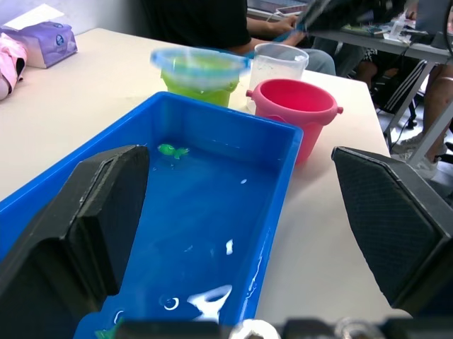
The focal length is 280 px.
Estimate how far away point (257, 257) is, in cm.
16.9
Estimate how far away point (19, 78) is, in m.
0.501
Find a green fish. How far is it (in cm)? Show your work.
Pixel: (165, 148)
Opposite edges: (157, 148), (184, 154)
Apparent span = sqrt((184 - 157)^2 + (154 - 148)^2) = 28 px
True span ≈ 3.6 cm
Depth = focal length * true span / apparent span = 280 * 3.6 / 28 = 36.0 cm
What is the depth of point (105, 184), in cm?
6.3
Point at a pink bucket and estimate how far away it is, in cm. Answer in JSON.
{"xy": [296, 102], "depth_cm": 40.2}
